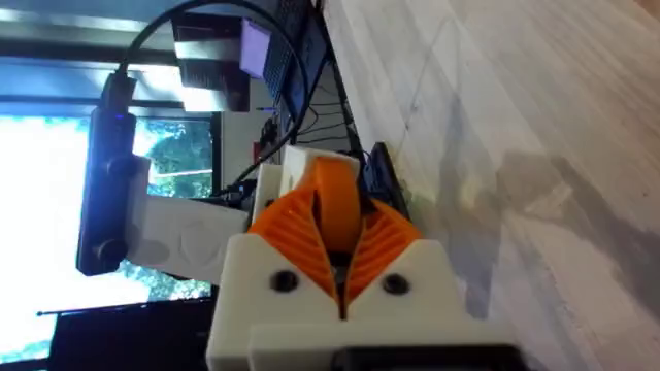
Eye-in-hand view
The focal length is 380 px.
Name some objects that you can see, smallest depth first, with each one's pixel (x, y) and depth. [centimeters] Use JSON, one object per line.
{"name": "black plastic part", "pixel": [394, 283], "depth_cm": 11.4}
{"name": "black plastic part", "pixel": [284, 280], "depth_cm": 11.6}
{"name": "black plastic part", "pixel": [110, 167], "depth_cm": 28.1}
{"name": "purple box", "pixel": [255, 39], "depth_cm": 175.8}
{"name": "black monitor", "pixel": [207, 46], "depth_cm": 188.6}

